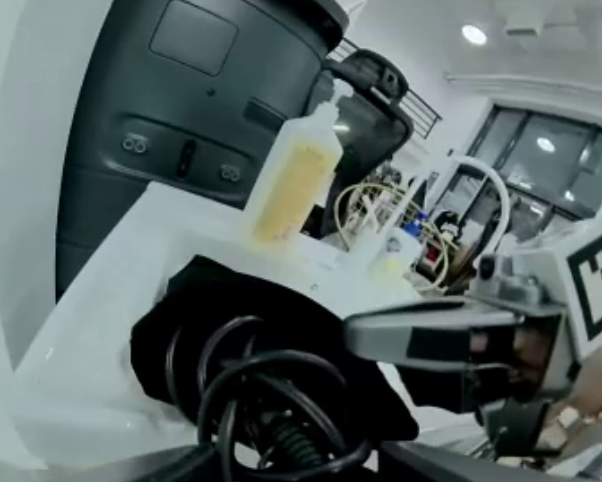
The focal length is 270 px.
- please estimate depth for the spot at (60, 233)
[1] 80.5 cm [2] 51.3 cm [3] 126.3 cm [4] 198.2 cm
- [2]
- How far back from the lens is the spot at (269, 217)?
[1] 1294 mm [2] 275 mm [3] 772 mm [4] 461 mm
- [4]
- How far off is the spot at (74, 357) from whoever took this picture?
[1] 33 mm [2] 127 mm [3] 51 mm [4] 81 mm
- [2]
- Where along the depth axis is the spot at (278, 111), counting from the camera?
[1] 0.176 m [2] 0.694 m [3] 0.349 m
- [2]
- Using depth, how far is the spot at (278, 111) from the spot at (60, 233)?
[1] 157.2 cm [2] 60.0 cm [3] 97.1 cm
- [2]
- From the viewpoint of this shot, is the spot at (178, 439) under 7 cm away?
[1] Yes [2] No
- [2]
